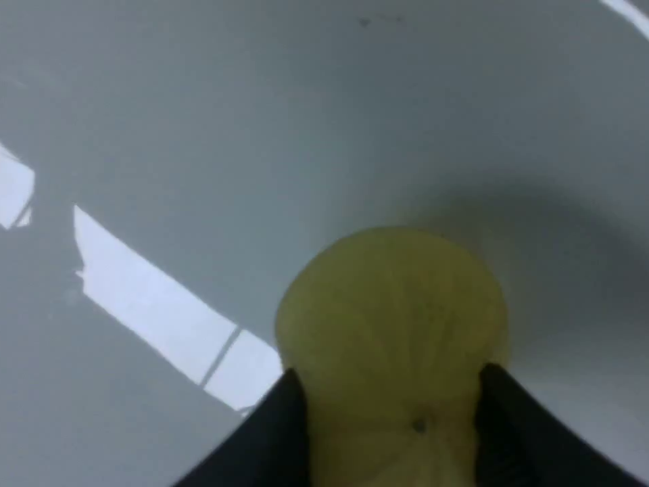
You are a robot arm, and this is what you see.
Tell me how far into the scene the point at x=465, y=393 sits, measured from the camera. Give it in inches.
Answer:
approx. 4 in
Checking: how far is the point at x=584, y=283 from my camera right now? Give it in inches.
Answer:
approx. 5 in
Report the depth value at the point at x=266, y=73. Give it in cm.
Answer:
approx. 14 cm
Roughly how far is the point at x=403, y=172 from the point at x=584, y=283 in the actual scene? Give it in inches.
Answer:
approx. 2 in
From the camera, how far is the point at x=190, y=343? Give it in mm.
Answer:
approx. 163 mm
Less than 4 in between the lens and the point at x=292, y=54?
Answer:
no
